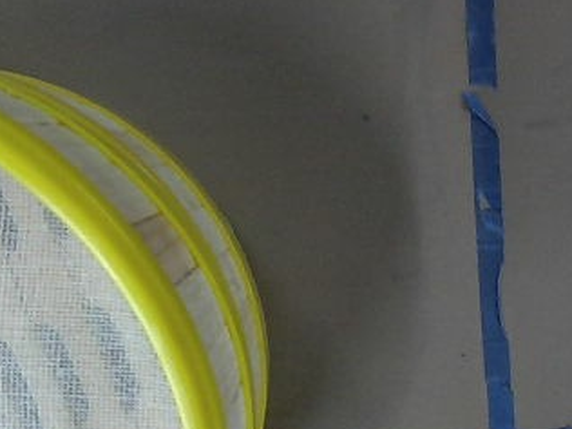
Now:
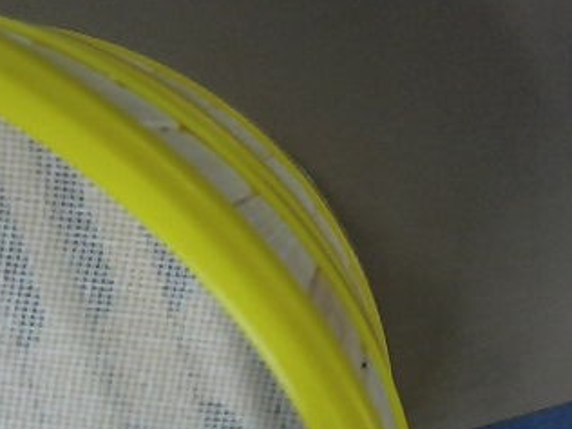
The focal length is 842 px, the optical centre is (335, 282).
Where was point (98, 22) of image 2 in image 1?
[58, 88]
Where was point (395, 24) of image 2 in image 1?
[275, 138]
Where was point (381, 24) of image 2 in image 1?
[265, 135]
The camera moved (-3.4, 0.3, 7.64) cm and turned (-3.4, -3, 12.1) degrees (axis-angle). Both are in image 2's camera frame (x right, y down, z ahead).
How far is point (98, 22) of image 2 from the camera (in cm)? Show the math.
In image 1: (58, 88)
Lens distortion: small
Without the rotation = (58, 88) rotated by (3.4, 3, -12.1) degrees = (63, 97)
Parallax in y = 97 - 22 = 75 px
Pixels from centre = 97 - 282 = -185 px
Depth = (focal length · move down - pixels from centre · move ahead) / parallax = (842 · 0.3 - (-185) · 7.64) / 75 = (252.6 - (-1413.4)) / 75 = 1666 / 75 = 22.2 cm
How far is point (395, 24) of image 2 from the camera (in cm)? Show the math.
In image 1: (275, 138)
Lens distortion: small
Without the rotation = (275, 138) rotated by (3.4, 3, -12.1) degrees = (284, 98)
Parallax in x = 284 - 395 = -111 px
Pixels from centre = 284 - 335 = -51 px
Depth = (focal length · move right - pixels from centre · move ahead) / parallax = (842 · (-3.4) - (-51) · 7.64) / (-111) = (-2862.8 - (-389.64)) / (-111) = -2473.16 / (-111) = 22.3 cm
